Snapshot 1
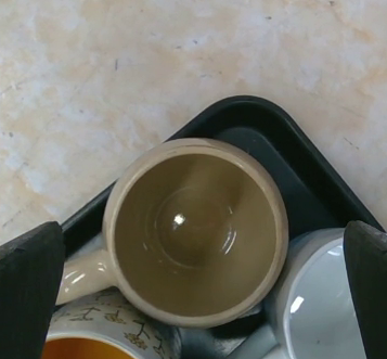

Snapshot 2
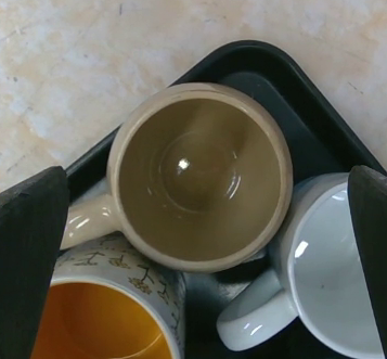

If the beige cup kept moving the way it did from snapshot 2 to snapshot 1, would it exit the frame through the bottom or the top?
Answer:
the bottom
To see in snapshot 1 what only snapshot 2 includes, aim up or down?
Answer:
down
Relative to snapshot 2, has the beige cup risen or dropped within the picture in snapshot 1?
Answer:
dropped
